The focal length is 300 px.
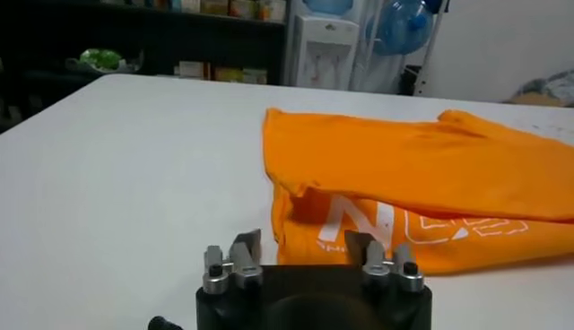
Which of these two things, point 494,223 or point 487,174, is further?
point 487,174

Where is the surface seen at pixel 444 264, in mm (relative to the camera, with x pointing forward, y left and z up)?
(240, -128, -80)

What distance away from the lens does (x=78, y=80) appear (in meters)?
1.566

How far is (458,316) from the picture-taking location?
8.05 inches

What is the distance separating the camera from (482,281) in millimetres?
234

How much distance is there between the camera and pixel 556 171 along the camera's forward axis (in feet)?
1.336

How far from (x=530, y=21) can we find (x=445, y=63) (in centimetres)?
57.2

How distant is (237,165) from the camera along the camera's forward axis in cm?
34.3

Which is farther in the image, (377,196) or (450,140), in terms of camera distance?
(450,140)

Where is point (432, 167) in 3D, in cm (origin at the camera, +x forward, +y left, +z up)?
(38.2, -18.8, -0.1)

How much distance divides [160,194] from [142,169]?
0.053 metres

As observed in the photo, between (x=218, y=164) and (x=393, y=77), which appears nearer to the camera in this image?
(x=218, y=164)

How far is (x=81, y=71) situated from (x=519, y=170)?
6.392 feet

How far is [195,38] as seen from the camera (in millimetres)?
1761

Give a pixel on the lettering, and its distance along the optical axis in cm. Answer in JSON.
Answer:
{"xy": [421, 226], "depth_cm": 25.8}

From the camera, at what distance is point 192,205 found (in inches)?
10.76

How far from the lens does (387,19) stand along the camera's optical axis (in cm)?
152.8

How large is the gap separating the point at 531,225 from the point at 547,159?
0.249 meters
